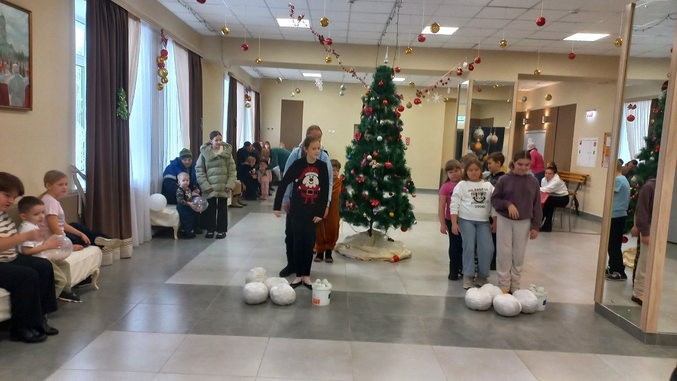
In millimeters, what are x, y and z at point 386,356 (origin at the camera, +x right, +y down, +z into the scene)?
(320, 1098, 2967)

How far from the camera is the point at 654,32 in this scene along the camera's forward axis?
3516 millimetres

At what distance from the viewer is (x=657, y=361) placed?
3.11 m

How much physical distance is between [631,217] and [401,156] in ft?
8.60

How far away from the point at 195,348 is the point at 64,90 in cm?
312

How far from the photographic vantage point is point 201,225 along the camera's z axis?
6641mm

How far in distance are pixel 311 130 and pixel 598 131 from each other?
8.13 metres

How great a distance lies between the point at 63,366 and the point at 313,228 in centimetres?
217

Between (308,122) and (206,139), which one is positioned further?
(308,122)

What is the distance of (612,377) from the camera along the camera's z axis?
2.86m

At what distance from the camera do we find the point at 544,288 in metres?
4.54

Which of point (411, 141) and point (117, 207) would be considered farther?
point (411, 141)

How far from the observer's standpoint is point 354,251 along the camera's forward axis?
18.7 feet

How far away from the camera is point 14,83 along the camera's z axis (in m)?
3.76

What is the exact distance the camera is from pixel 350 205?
5.79 m

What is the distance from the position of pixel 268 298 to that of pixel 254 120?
34.9ft

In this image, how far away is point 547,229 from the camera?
8352 millimetres

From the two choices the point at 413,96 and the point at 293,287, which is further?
the point at 413,96

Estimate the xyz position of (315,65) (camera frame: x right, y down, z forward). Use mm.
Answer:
(-471, -2551, 9203)

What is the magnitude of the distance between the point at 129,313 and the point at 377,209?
3.13 metres

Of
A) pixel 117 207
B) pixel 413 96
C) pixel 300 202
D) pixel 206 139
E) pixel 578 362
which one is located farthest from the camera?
pixel 413 96

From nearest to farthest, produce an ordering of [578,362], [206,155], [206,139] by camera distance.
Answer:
[578,362] < [206,155] < [206,139]

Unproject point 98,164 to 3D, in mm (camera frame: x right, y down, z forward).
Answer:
(-2587, -282, 4836)
